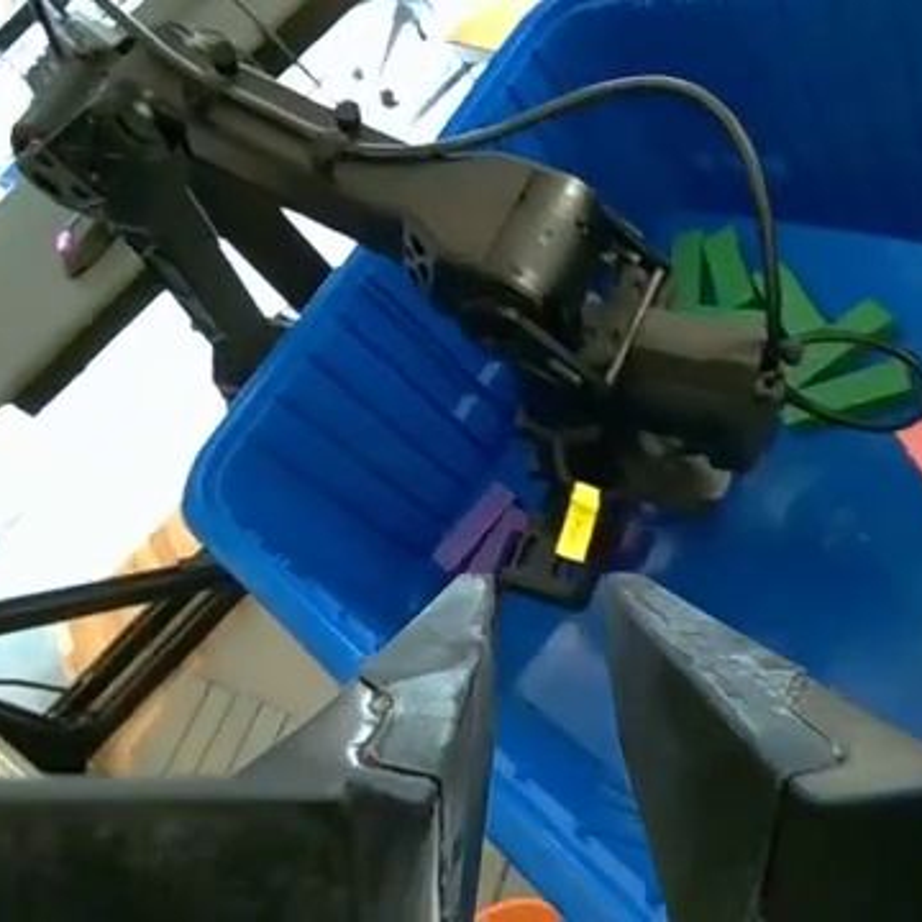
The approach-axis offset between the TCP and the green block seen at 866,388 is 384 mm.
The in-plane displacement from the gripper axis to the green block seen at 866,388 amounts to 223 mm right and 75 mm down.
